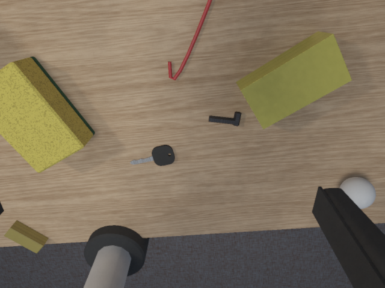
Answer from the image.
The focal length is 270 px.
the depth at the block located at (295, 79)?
26.9 centimeters

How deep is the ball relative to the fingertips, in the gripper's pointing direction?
20.0 centimeters

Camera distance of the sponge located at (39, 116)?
28.3 centimeters

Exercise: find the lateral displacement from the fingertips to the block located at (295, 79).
11.0 centimeters to the right

